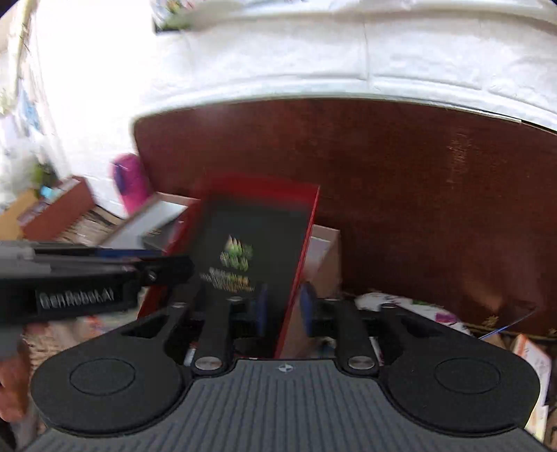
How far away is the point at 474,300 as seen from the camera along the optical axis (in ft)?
0.711

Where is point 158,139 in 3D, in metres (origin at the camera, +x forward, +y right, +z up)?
(0.340, -0.188, 0.128)

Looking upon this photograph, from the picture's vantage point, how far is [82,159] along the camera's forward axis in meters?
0.595

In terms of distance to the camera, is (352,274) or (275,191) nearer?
(275,191)

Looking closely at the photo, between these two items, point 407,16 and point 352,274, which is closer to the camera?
point 407,16

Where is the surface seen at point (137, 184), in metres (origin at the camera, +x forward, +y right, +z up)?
(0.404, -0.260, 0.071)

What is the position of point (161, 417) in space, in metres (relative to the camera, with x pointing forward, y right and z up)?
(0.037, -0.025, -0.039)

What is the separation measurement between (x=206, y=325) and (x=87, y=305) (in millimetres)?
47

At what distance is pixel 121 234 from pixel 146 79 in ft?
0.778

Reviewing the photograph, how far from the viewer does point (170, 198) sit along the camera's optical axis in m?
0.383

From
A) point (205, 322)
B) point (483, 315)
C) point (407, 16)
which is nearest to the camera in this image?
point (205, 322)

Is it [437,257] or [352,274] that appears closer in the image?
[437,257]

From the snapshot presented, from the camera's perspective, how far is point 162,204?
39.7cm

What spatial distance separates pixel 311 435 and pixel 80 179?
0.944m

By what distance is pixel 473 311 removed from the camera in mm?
223

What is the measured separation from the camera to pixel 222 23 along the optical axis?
8.18 inches

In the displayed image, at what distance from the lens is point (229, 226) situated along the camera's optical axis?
7.30 inches

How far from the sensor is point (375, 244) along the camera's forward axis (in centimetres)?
24.9

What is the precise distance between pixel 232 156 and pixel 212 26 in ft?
0.515

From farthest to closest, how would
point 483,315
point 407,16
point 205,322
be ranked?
1. point 483,315
2. point 407,16
3. point 205,322

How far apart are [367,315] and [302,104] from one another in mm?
186

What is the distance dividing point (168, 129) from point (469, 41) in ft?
1.180

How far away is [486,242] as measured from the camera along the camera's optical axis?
0.596 feet
